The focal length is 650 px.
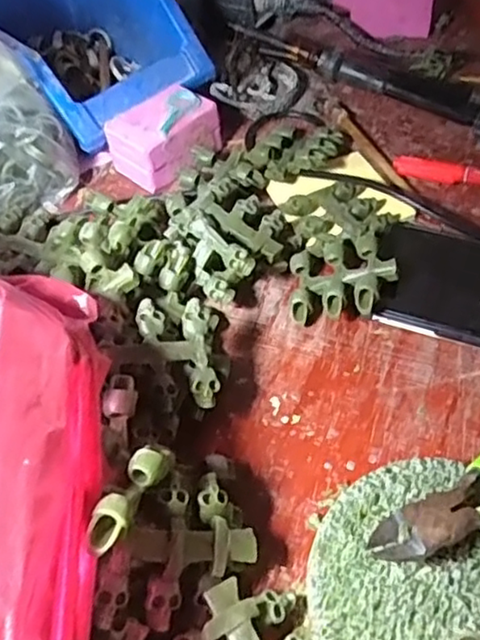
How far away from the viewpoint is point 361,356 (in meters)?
0.350

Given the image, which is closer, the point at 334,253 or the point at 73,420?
the point at 73,420

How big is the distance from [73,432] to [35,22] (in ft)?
1.484

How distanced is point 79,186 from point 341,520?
309 mm

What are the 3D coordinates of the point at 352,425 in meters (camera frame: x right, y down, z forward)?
(0.058, 0.054, 0.325)

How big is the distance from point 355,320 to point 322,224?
7.1 centimetres

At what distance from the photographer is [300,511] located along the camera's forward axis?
29.9 centimetres

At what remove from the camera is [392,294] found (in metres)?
0.362

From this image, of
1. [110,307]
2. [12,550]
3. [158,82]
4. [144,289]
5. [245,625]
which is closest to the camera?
[12,550]

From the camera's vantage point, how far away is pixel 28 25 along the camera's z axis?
560mm

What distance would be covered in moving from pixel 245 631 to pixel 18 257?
0.819 ft

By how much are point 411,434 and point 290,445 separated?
0.061m

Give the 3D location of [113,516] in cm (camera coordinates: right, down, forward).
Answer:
(-4.2, 6.6, 22.1)

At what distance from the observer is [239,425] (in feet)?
1.088

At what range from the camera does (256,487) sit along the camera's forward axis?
30.8 centimetres

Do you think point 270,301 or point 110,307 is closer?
point 110,307

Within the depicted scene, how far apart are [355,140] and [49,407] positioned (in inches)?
12.79

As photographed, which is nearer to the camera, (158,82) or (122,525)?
(122,525)

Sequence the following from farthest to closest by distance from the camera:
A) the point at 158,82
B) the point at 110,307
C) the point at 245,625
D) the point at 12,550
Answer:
the point at 158,82 → the point at 110,307 → the point at 245,625 → the point at 12,550

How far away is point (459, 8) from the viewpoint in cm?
56.4

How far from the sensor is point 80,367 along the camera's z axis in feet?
0.826

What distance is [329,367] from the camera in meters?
0.351

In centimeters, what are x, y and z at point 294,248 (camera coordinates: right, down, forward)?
(3.4, -4.4, 39.6)
